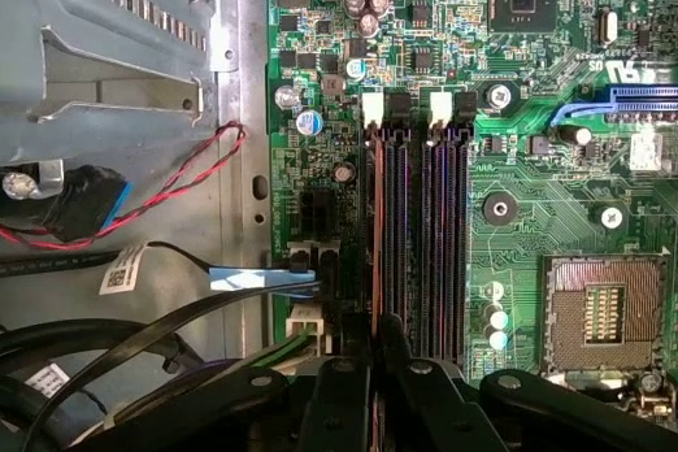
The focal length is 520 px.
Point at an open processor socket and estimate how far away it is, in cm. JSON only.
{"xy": [605, 303], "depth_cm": 18.3}
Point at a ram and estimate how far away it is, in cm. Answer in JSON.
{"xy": [376, 231], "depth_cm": 16.8}
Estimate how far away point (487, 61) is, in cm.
17.5
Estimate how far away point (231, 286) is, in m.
0.167
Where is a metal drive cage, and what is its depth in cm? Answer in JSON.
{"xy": [75, 11], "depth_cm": 8.3}
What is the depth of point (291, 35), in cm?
17.4
